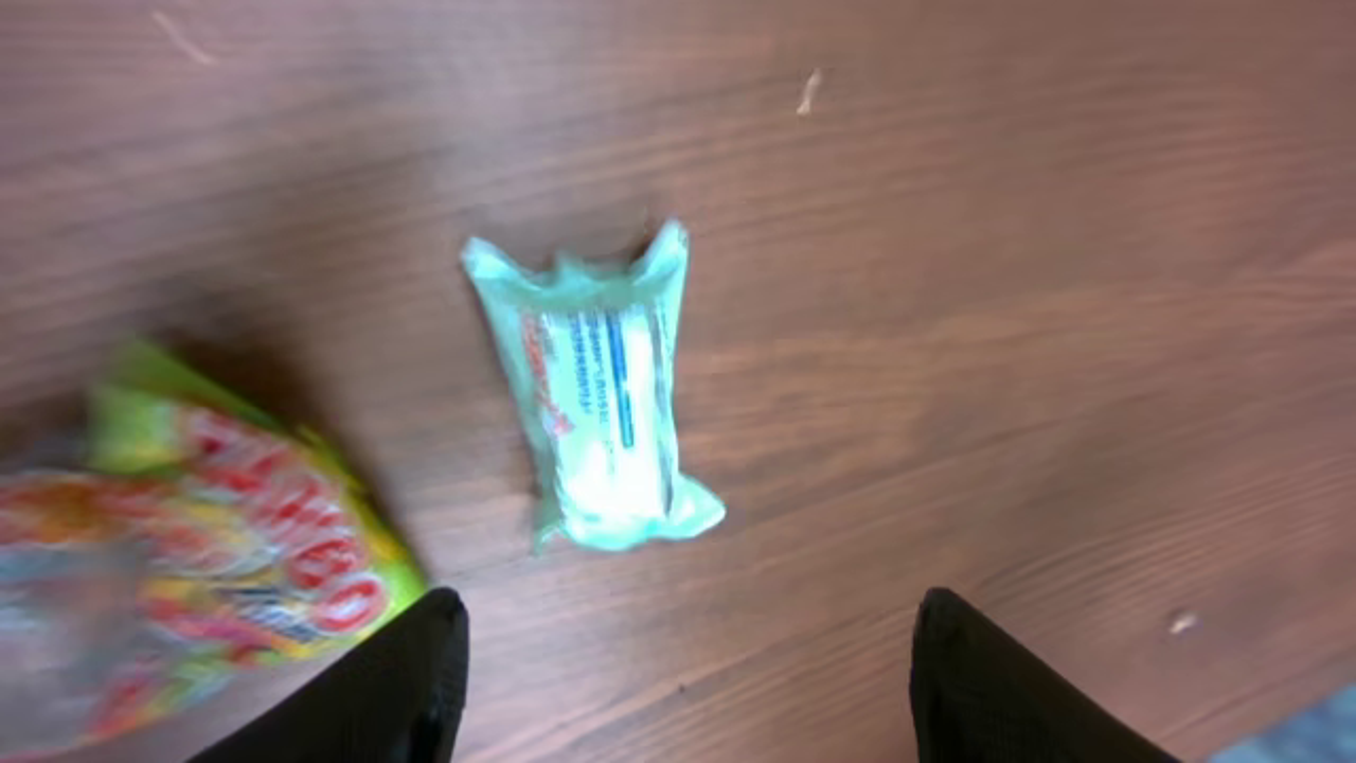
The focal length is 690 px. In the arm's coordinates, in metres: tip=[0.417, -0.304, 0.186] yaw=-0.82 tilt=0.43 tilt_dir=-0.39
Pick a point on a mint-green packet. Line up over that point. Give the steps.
Mint-green packet: pixel (581, 316)
Spot straight below the gripper: (486, 341)
Error right in the image ~ 0.029 m
Error up in the image ~ 0.014 m
Image right, in the arm's axes = (cos(yaw), sin(yaw)) = (cos(-0.82), sin(-0.82)) = (0.682, -0.731)
Image up, in the arm's axes = (-sin(yaw), cos(yaw)) = (0.731, 0.682)
Move = error right * image right + error up * image up = 0.029 * (0.682, -0.731) + 0.014 * (0.731, 0.682) = (0.030, -0.012) m
New position = tip + move = (0.417, -0.304) + (0.030, -0.012) = (0.447, -0.316) m
Length of the move = sqrt(0.030**2 + (-0.012)**2) = 0.032 m
Lined up to begin with (within 0.02 m)? 0.032 >= 0.02, so no
